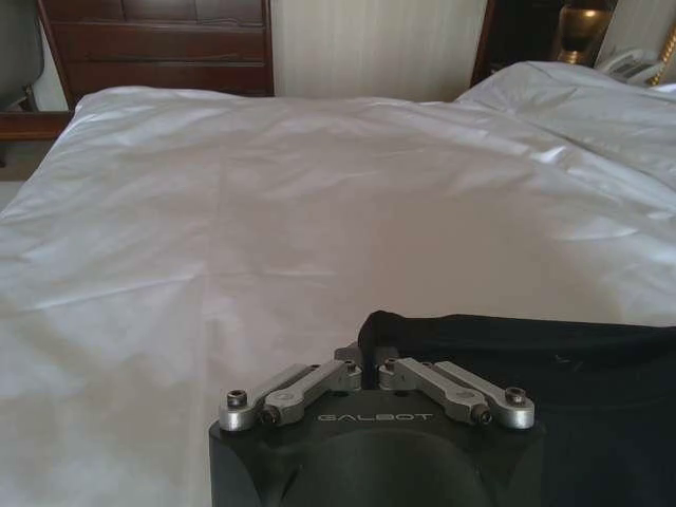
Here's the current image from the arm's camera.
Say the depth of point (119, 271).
0.447 metres
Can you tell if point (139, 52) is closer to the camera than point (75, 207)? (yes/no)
no
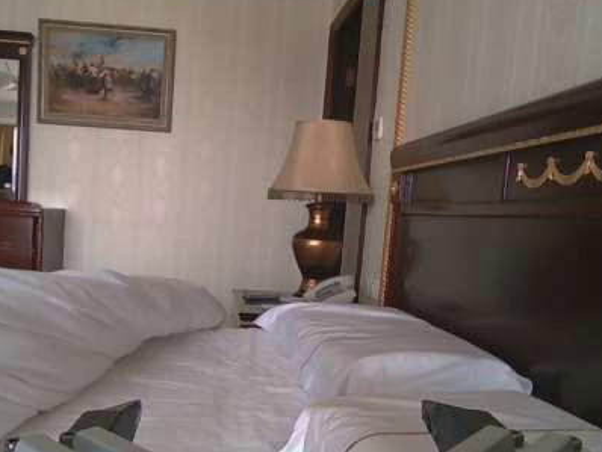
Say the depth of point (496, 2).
1.565 metres
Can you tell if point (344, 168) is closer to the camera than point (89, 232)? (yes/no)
yes
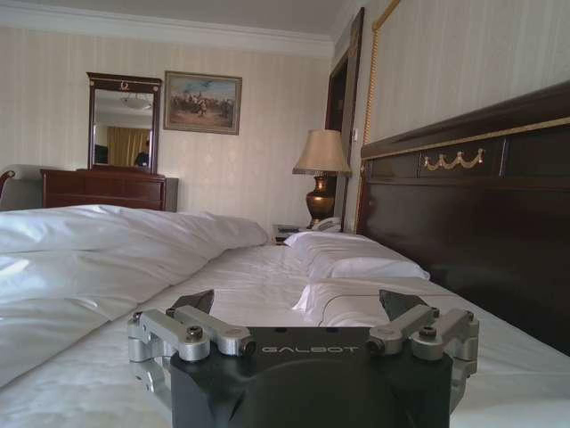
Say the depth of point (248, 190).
3.862 metres
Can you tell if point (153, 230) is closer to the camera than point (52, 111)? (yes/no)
yes
